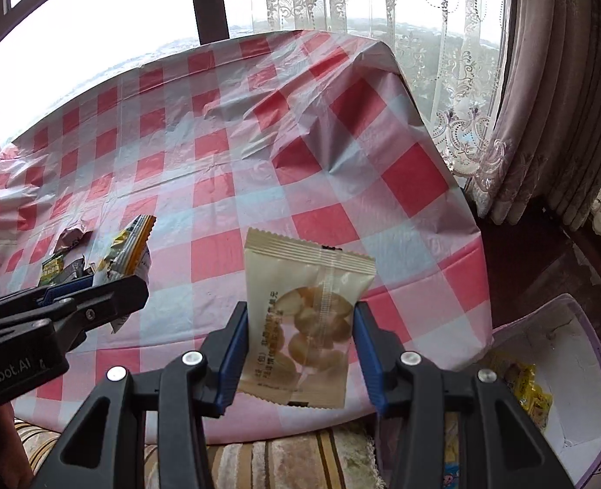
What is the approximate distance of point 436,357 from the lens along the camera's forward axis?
17.4 centimetres

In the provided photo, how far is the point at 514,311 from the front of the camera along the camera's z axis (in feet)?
2.62

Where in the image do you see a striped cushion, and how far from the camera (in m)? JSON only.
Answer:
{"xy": [299, 468], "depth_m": 0.117}

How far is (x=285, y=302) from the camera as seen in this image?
11.2cm

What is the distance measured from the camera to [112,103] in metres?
0.40

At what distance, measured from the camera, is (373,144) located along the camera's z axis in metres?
0.26

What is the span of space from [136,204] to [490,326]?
1.441ft

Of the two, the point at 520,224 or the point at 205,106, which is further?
the point at 520,224

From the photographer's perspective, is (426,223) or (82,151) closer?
(426,223)

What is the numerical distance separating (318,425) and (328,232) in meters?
0.18

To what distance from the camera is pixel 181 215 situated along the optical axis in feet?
0.98

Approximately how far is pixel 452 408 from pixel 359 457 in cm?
12.1

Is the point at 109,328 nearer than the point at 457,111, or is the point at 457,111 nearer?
the point at 109,328

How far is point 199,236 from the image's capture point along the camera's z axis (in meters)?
0.27

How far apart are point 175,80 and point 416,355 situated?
0.57 m

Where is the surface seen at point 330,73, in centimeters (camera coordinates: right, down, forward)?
(3.7, -21.3, 28.3)

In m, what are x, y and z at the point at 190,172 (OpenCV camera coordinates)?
(-0.160, -0.103, 0.354)

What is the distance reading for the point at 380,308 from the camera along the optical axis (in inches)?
8.16
